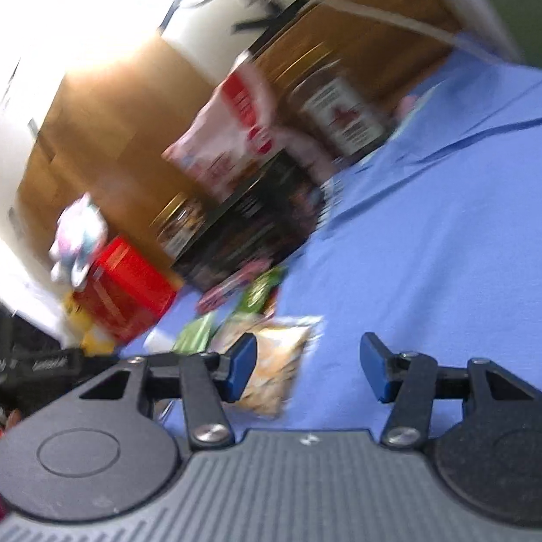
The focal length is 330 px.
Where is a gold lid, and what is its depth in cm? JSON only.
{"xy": [319, 53], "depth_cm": 35.9}
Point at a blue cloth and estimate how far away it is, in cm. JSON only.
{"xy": [503, 232], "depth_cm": 16.2}
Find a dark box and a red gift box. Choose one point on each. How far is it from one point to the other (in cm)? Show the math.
Dark box: pixel (271, 214), depth ≈ 33.7 cm
Red gift box: pixel (125, 292), depth ≈ 60.8 cm
Offset across the image ≈ 36.5 cm
Depth offset = 60.8 - 33.7 = 27.1 cm
Straight-line distance = √(offset across the image² + depth offset²) = √(36.5² + 27.1²) = 45.5 cm
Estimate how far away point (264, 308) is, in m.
0.309
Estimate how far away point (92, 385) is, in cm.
6.7
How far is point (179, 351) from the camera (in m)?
0.356
